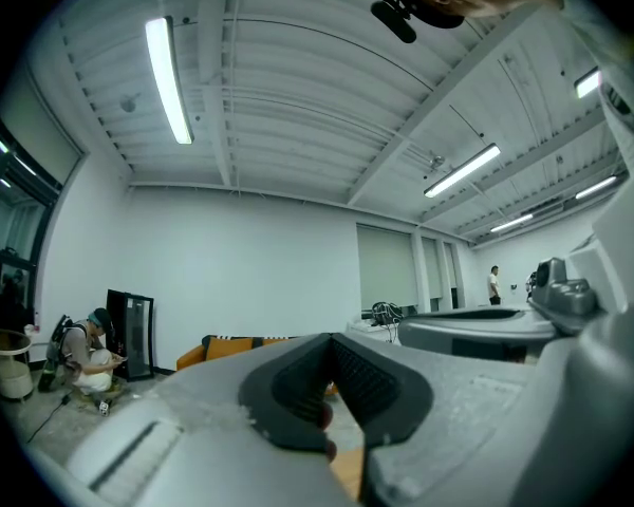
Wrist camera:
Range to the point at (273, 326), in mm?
Roughly 1897 mm.

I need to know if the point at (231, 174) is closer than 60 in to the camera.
No.

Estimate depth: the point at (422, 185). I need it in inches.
Roughly 85.3 in.

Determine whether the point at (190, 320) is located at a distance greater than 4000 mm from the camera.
No.

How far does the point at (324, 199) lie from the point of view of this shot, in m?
Roughly 2.484 m.

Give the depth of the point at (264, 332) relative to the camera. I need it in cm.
Roughly 185.1 cm.

